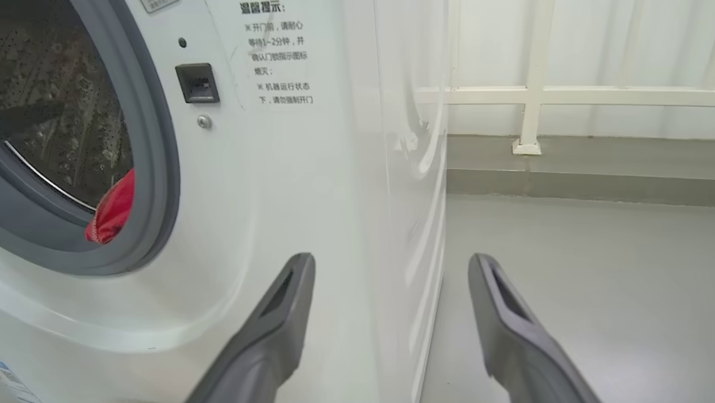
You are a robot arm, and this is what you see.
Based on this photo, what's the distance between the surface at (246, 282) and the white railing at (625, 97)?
~0.945 meters.

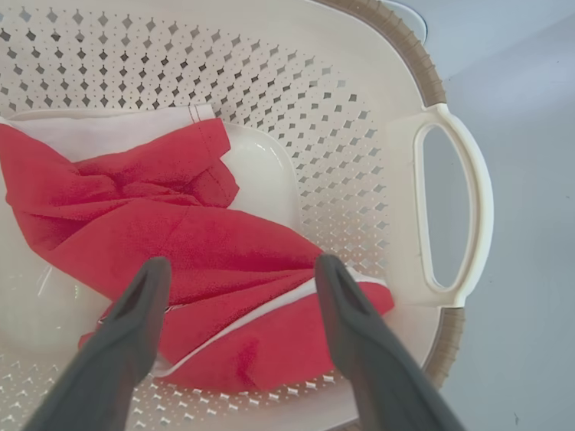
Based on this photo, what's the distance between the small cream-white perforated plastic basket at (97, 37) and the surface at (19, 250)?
~0.162 meters.

